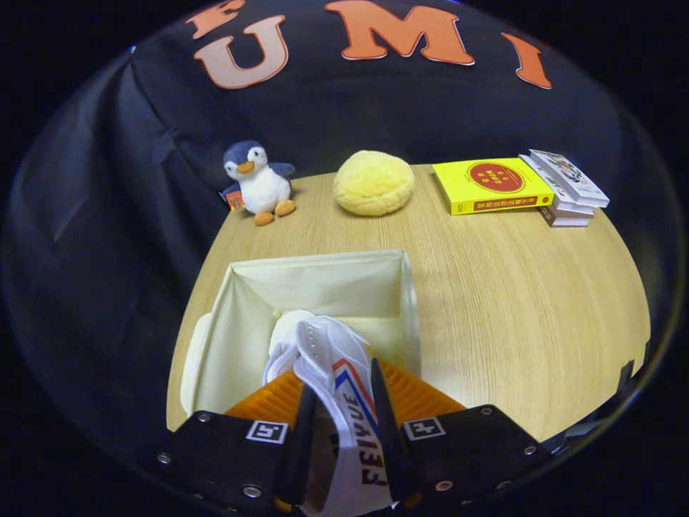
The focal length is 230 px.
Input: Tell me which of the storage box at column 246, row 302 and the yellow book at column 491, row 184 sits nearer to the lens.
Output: storage box
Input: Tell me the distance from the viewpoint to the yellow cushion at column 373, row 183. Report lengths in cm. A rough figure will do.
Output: 42
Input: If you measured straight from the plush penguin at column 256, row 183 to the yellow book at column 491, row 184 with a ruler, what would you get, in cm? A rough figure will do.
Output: 53
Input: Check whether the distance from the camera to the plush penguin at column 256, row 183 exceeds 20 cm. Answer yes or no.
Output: Yes.
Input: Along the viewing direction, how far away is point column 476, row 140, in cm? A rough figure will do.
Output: 56
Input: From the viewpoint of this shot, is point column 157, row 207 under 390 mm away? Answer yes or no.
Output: No.
